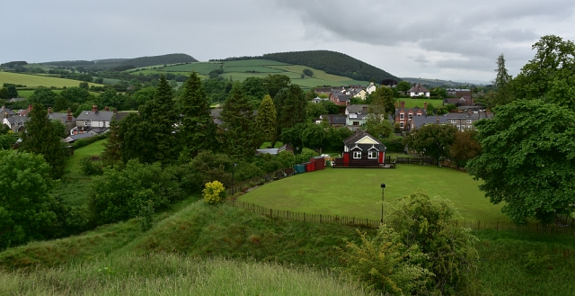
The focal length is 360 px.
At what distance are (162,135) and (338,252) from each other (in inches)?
936

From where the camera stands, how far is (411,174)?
37.0 m

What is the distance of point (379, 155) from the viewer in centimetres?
4197

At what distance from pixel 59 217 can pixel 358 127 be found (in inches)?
2055

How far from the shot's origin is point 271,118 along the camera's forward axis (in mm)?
55312

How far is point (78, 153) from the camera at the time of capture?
4984 cm

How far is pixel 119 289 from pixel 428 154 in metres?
39.5

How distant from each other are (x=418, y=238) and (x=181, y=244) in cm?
1373

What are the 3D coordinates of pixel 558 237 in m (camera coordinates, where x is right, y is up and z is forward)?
(15.18, -5.04, 20.28)

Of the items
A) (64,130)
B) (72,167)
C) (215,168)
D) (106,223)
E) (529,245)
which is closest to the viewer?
(529,245)

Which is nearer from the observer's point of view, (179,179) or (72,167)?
(179,179)

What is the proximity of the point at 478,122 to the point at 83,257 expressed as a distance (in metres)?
25.0

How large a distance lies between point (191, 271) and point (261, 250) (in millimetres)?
11214

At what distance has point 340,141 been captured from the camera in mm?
52219

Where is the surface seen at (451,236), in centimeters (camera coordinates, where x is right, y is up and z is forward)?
(649, -348, 1431)

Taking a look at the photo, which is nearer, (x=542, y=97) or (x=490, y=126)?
(x=490, y=126)

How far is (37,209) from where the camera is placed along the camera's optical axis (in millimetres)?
23547

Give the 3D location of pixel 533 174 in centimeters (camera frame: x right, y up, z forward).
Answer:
(1323, -145, 1948)

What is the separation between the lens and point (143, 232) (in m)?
23.7

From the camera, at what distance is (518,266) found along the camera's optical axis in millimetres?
18938

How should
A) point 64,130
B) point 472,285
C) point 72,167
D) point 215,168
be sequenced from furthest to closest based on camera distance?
point 64,130
point 72,167
point 215,168
point 472,285

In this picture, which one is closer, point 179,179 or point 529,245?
point 529,245

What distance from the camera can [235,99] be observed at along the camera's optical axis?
4109cm
